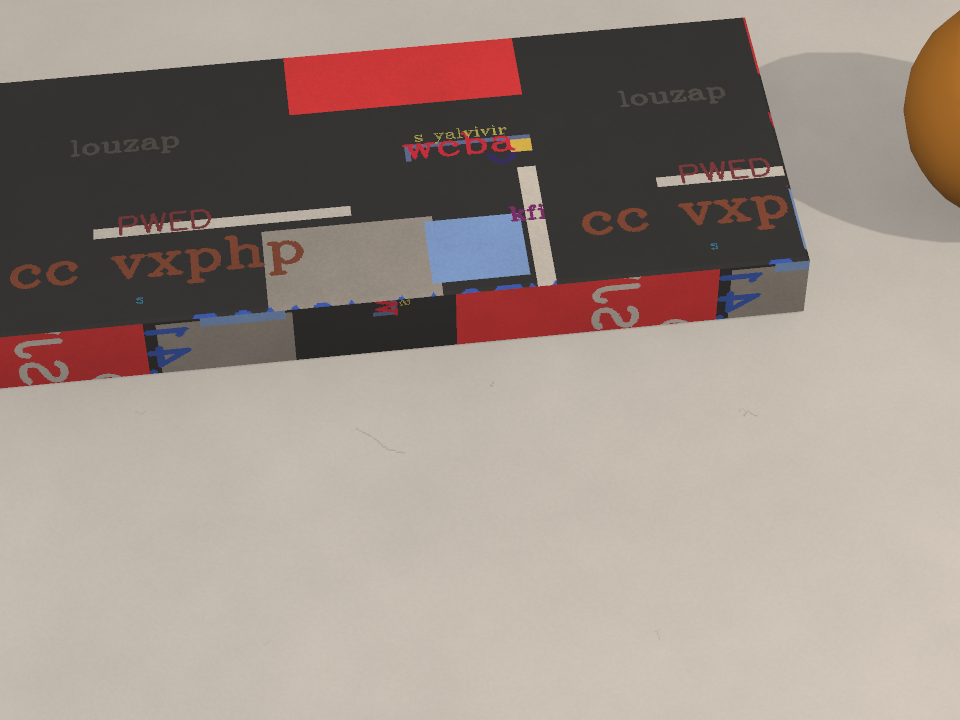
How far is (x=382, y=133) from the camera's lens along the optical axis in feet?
2.316

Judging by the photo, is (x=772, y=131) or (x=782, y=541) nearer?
(x=782, y=541)

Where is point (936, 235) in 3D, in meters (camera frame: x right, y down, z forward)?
(0.118, -0.032, 0.709)

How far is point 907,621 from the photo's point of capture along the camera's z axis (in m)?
0.631

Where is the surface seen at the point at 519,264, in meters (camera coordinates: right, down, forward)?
(0.010, -0.024, 0.676)

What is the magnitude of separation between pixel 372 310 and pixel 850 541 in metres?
0.129

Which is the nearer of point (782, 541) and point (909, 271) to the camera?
point (782, 541)

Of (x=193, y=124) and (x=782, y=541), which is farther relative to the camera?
(x=193, y=124)

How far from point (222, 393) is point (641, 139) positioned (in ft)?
0.415

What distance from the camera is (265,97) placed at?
2.345 feet

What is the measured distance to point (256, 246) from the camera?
0.681m

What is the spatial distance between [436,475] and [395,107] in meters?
0.108

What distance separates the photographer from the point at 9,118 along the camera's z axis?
0.710 metres

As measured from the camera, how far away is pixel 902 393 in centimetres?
67.5

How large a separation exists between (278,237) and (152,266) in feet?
0.105

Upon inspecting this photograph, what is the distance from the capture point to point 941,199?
71.8 centimetres

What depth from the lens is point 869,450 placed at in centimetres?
66.4

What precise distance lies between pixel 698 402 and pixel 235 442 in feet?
0.374

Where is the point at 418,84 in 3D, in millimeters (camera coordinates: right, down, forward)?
(-16, -72, 717)

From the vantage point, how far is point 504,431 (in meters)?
0.669

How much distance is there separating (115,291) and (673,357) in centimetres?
13.9
